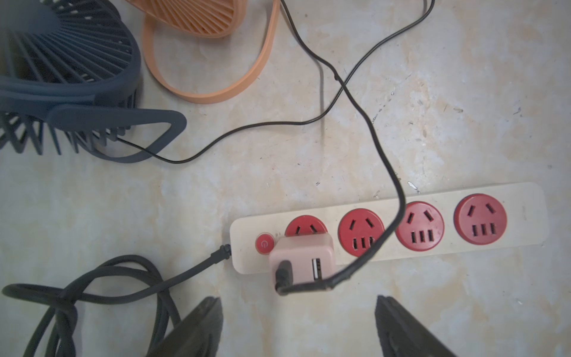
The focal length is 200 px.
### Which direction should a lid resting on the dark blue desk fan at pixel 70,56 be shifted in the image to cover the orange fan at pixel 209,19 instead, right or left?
right

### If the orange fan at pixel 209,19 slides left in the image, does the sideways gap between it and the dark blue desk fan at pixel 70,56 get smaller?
yes

